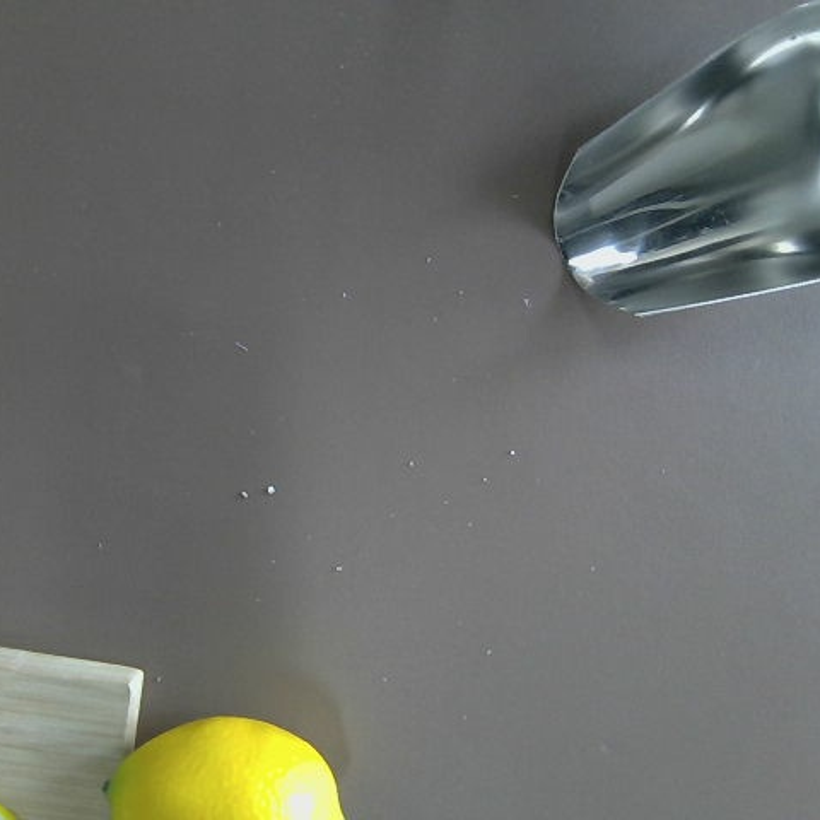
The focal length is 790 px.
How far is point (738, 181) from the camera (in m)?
0.30
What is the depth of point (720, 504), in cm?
33.9
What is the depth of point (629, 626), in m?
0.34
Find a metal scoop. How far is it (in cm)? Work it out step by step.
Pixel: (779, 169)
Endpoints: (727, 49), (787, 287)
Size in the image = √((787 − 727)² + (287 − 49)²) = 245 px
Physical size ≈ 9.2 cm
Depth = focal length × physical size ÷ size in the image = 790 × 9.2 ÷ 245 = 29.7 cm
